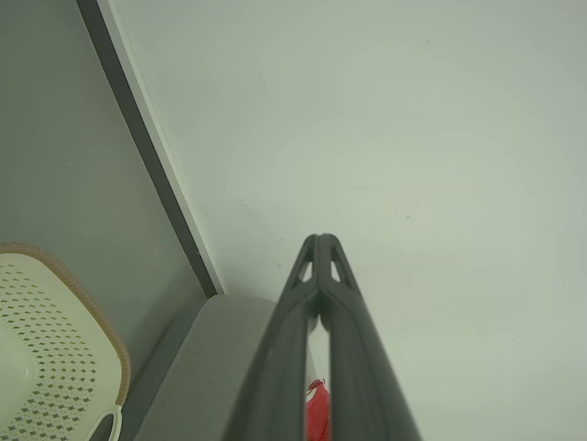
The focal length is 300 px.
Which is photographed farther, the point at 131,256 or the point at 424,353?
the point at 424,353

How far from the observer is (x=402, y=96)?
1.783ft

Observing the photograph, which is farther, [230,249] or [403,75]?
[230,249]

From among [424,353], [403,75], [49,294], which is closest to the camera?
[49,294]

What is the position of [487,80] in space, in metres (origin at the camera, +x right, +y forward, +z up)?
(0.349, 0.504, 0.253)

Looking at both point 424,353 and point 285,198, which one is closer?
point 285,198

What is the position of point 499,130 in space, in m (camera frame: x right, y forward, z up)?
(0.400, 0.540, 0.175)

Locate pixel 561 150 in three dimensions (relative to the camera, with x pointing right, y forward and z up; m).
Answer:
(0.526, 0.528, 0.138)

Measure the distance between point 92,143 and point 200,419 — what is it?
1.839 feet

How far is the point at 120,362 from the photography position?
1.409ft

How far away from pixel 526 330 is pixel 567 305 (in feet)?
0.390

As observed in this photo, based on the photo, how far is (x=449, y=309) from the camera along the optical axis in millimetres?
734

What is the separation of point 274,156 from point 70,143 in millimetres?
373

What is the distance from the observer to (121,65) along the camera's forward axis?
58.1cm

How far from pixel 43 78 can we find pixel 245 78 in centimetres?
33.1

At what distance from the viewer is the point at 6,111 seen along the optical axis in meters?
0.451

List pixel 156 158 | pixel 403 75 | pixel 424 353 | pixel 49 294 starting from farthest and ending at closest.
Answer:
pixel 424 353 → pixel 156 158 → pixel 403 75 → pixel 49 294

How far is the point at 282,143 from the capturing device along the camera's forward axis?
0.620 m

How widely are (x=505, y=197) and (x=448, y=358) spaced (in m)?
0.511

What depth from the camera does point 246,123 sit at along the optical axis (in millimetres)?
609

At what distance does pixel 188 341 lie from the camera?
67.8 centimetres

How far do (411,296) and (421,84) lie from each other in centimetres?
51.0

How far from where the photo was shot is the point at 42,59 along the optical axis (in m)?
0.504
